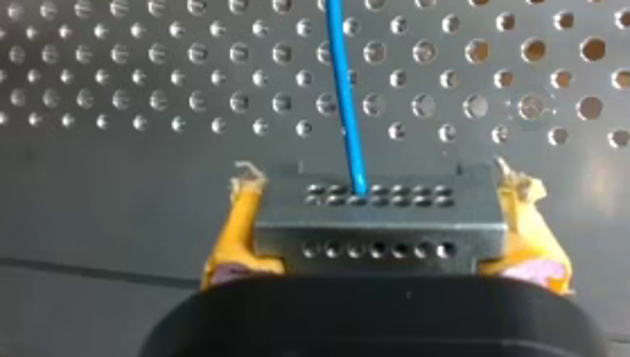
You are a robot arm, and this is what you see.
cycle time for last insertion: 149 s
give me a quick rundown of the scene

A gripper with worn yellow-wrapped fingers has a grey part with rows of holes between them. A blue wire runs from the top of the view down to that part. Behind it is a grey metal surface with many round perforations.

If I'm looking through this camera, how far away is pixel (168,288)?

0.320 metres

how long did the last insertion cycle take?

149 s

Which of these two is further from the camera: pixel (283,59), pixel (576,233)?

pixel (283,59)

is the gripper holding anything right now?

Yes, it has a grey metal block with rows of small holes between its yellow fingers.

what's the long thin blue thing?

A blue wire or cable

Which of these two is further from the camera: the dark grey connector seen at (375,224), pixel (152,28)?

pixel (152,28)

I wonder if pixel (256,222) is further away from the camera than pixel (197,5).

no

